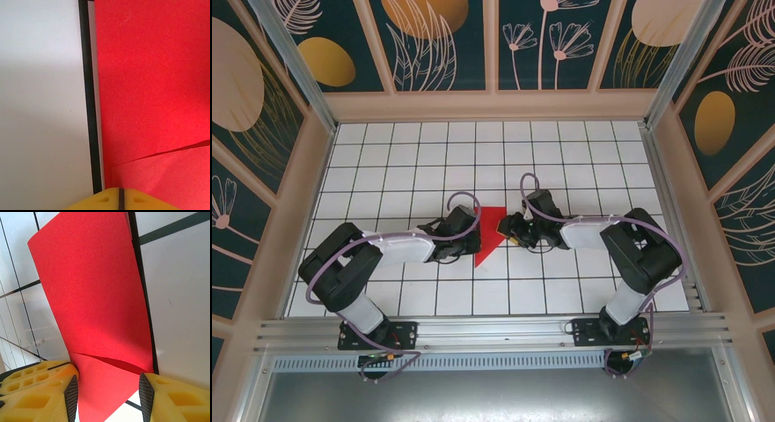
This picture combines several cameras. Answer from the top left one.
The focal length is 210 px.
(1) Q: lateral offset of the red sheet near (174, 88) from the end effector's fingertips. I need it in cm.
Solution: right: 2.6
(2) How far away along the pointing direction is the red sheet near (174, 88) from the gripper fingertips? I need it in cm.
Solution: 3.1
